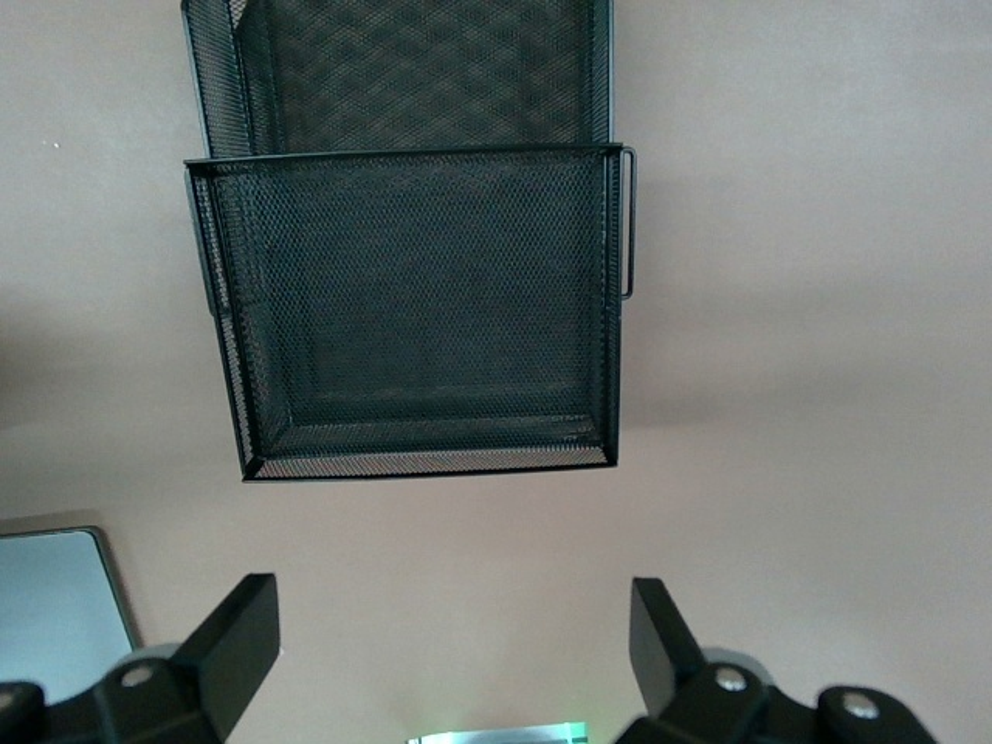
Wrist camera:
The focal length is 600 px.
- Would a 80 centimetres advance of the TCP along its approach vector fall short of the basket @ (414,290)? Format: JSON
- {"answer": false}
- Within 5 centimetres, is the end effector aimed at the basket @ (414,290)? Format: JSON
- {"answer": false}
